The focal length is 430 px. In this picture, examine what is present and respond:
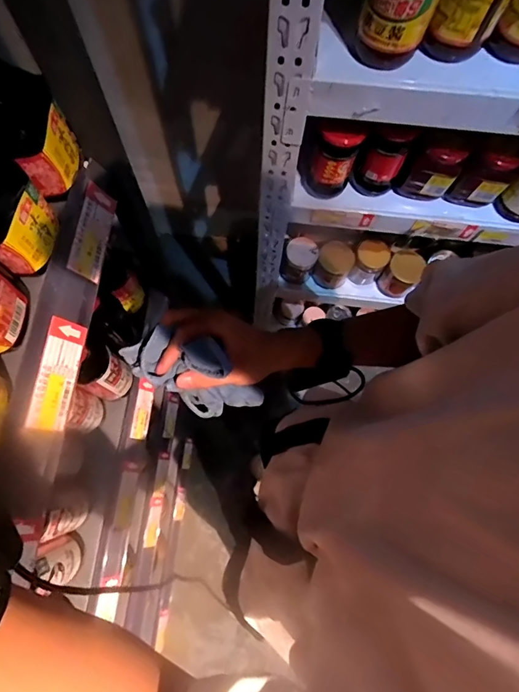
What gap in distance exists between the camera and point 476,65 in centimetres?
43.8

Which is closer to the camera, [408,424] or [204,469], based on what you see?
[408,424]

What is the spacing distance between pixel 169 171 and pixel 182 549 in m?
1.172

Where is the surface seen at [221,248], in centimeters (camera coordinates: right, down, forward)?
(-14.4, -36.3, 156.2)

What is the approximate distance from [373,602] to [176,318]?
0.857 ft

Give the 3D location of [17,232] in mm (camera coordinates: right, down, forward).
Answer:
(-182, -85, 305)

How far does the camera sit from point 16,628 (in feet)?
0.663

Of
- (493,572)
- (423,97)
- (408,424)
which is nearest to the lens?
(493,572)

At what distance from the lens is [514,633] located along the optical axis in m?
0.204

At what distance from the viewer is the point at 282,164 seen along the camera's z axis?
22.17 inches

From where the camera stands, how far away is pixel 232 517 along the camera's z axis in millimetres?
1402

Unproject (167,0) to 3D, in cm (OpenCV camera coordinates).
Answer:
(-17.1, -64.1, 73.9)

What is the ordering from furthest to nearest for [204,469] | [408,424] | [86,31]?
[204,469] > [86,31] > [408,424]

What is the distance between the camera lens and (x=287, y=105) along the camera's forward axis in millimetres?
465

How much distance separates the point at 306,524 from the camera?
42.5 cm

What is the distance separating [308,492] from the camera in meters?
0.466

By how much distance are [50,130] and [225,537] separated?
1.312 meters

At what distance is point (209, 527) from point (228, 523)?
0.203 feet

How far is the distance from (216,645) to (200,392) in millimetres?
1267

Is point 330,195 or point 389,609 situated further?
point 330,195

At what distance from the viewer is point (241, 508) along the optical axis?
1427 mm

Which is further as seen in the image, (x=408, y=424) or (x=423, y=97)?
(x=423, y=97)

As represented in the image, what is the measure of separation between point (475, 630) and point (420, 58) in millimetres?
496
